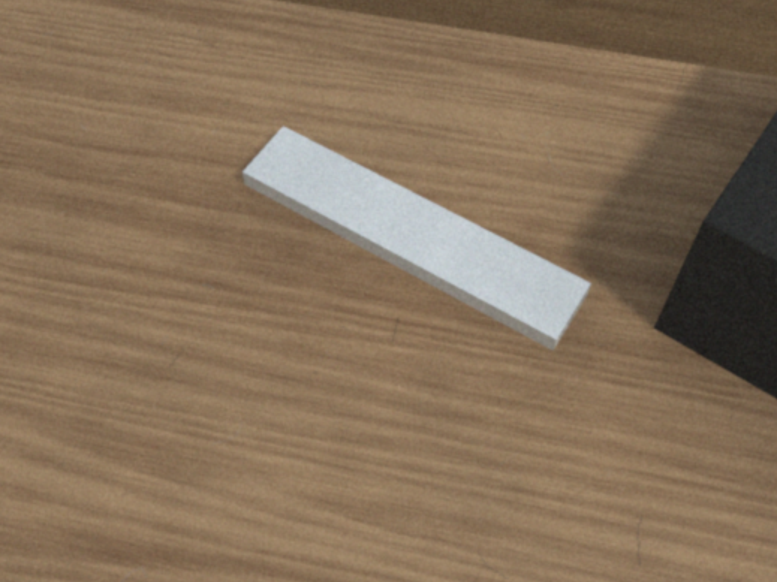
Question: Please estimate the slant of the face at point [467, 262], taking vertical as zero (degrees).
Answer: 90

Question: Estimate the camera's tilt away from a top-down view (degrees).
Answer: 31

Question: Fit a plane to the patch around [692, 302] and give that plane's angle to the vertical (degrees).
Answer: 0

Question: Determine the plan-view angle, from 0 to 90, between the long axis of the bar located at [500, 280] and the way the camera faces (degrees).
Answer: 58

